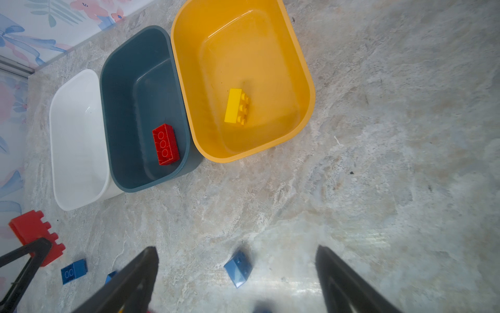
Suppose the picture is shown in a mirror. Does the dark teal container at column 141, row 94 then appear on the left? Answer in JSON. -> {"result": "no"}
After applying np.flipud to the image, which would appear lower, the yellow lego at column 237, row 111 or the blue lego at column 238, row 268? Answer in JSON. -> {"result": "the yellow lego"}
